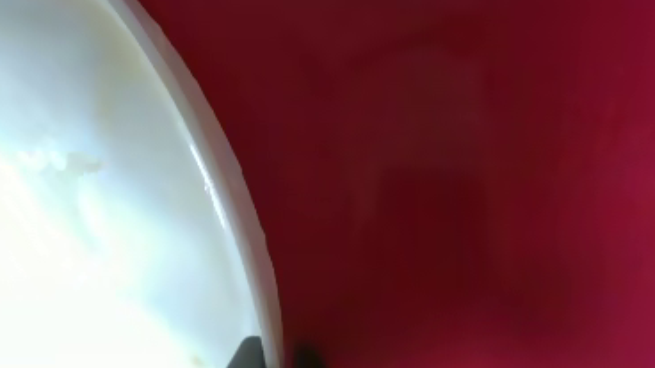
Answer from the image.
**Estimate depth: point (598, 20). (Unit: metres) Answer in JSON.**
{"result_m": 0.080}

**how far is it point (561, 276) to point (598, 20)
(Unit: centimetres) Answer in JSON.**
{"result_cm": 3.7}

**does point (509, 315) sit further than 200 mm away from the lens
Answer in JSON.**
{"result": false}

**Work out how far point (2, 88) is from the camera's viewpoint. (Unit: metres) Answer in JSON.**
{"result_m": 0.105}

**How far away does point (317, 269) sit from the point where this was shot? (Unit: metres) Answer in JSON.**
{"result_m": 0.100}

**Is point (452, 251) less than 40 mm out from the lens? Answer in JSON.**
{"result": false}

